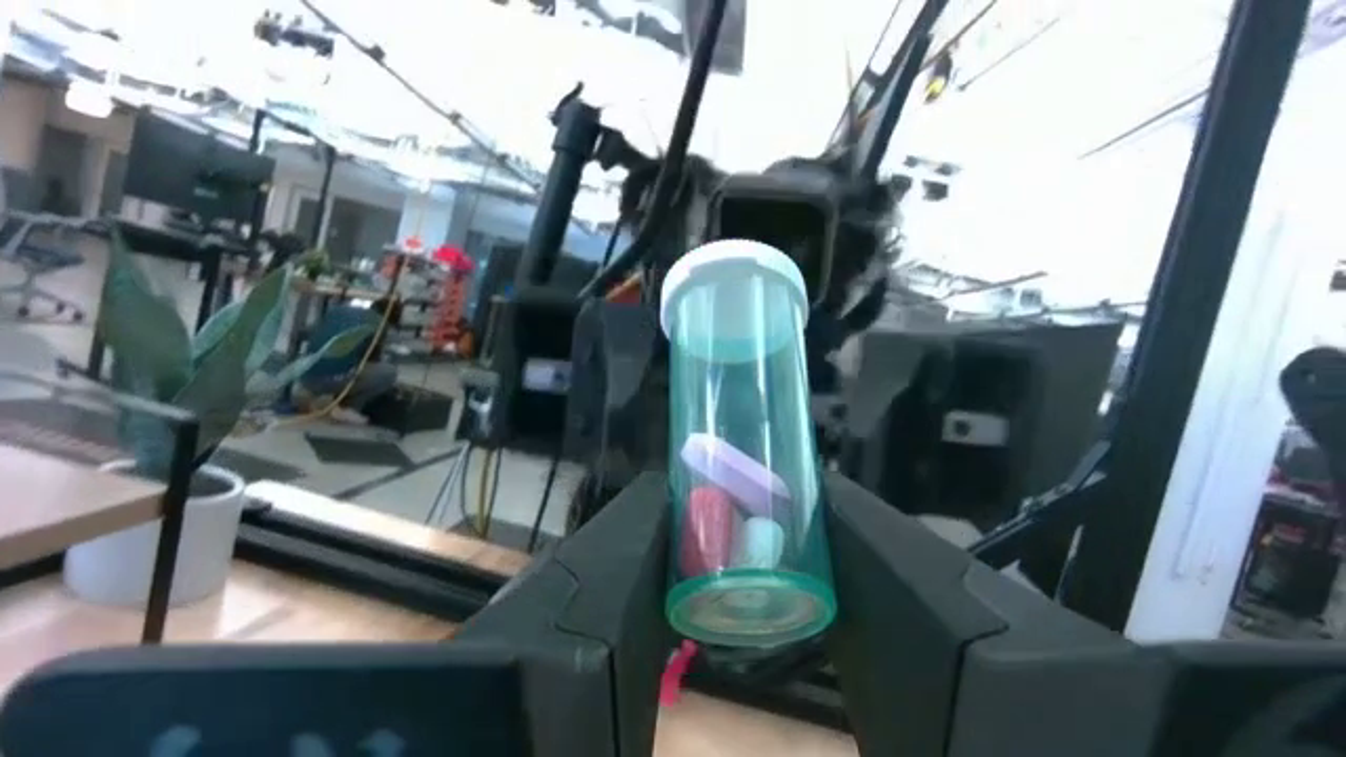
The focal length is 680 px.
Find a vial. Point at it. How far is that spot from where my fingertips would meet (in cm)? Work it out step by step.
Where the fingertips would meet: at (742, 504), depth ≈ 11.0 cm
Vial: at (749, 566), depth ≈ 8.7 cm
Ahead = object depth - fingertip depth = 8.7 - 11.0 = -2.3 cm
Right of the fingertips ≈ -0.1 cm
Down from the fingertips ≈ 0.4 cm
Straight-line distance = √(ahead² + right² + down²) = √((-2.3)² + (-0.1)² + 0.4²) = 2.3 cm
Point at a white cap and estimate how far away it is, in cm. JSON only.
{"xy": [718, 261], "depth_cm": 12.3}
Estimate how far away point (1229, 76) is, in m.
0.461
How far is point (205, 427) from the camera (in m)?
0.461
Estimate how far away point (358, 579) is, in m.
0.540
